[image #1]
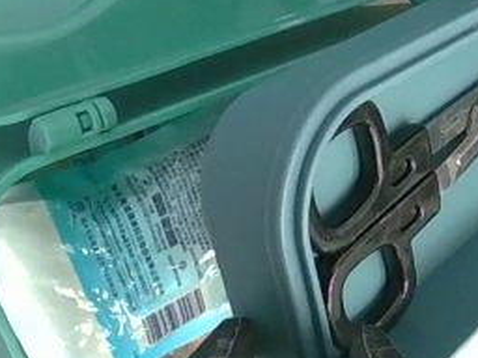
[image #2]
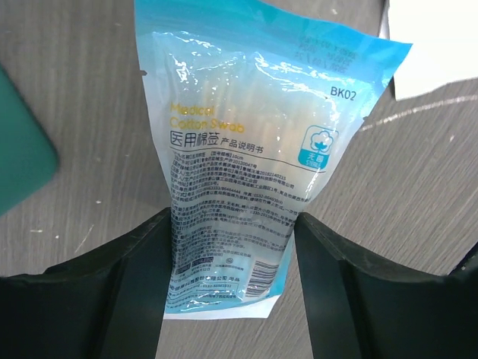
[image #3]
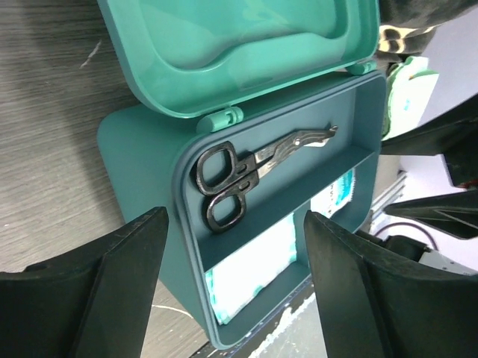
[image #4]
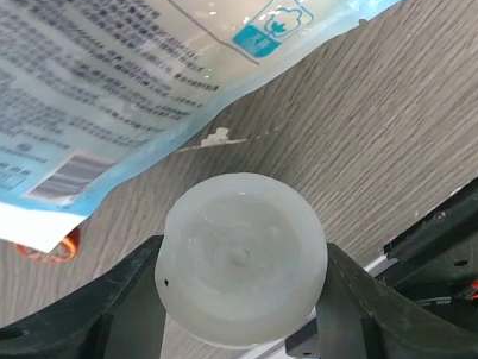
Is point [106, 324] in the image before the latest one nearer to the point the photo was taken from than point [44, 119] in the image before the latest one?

Yes.

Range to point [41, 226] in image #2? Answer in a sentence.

The depth at point [41, 226] in image #2 is 24.5 centimetres.

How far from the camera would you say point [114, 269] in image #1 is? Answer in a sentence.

Point [114, 269] in image #1 is at a depth of 26.1 centimetres.

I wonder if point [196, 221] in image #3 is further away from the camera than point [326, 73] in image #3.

No.

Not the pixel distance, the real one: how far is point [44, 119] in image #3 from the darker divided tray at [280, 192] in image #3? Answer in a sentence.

The distance from point [44, 119] in image #3 to the darker divided tray at [280, 192] in image #3 is 17.5 centimetres.

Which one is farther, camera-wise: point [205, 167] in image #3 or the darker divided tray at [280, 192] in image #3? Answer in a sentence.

When point [205, 167] in image #3 and the darker divided tray at [280, 192] in image #3 are compared by camera distance, the farther is the darker divided tray at [280, 192] in image #3.

